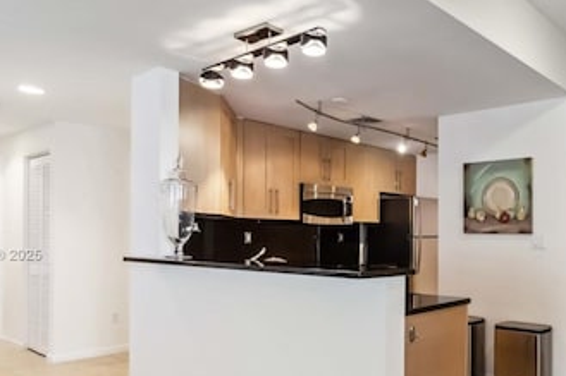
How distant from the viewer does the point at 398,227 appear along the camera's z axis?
5.92 m

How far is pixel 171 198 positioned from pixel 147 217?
31 cm

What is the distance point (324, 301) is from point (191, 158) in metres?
1.80

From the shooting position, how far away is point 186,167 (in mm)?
3738

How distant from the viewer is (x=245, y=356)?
8.95 ft

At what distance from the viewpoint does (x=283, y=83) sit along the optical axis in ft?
12.5

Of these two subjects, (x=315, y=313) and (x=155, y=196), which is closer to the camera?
(x=315, y=313)

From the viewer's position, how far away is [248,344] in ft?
8.91

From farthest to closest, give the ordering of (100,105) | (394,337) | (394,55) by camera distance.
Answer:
1. (100,105)
2. (394,55)
3. (394,337)

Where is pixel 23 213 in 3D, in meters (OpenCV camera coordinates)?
(-2.69, 0.32, 6.11)

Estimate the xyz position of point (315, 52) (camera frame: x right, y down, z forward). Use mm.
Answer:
(175, -641, 2629)

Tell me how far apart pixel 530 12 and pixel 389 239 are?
3.29 m

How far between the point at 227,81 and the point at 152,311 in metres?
1.65

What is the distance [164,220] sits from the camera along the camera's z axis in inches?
138

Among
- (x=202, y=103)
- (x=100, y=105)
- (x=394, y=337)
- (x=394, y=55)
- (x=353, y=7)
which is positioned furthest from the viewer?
(x=100, y=105)

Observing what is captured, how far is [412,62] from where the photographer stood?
10.5 ft

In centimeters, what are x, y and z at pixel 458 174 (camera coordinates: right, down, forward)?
(151, -12, 436)

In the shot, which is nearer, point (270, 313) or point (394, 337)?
point (394, 337)

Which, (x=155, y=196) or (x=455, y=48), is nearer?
(x=455, y=48)

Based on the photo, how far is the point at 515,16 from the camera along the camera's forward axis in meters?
3.00

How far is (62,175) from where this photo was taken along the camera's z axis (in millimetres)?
5538

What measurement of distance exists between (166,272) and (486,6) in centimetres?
240

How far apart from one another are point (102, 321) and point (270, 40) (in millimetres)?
3845
